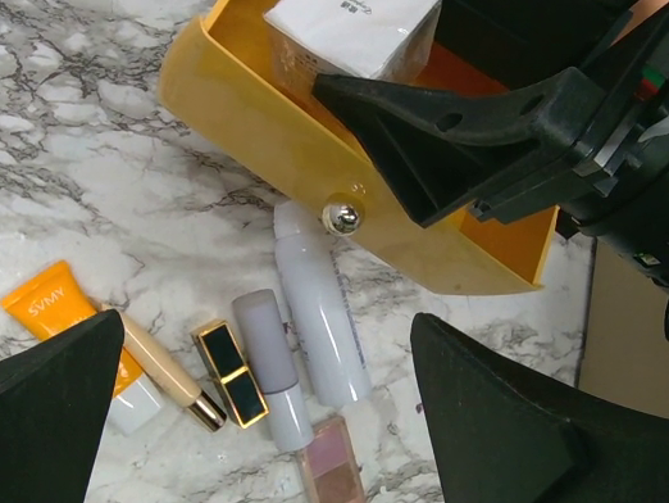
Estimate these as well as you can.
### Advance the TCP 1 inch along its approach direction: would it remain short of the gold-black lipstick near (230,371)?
Yep.

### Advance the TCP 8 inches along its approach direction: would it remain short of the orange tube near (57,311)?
Nope.

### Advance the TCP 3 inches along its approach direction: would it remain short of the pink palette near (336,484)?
Nope.

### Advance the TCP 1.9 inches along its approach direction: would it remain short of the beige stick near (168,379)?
Yep.

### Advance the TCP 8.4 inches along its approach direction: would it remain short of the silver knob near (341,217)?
Nope.

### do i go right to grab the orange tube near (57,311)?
Nope.

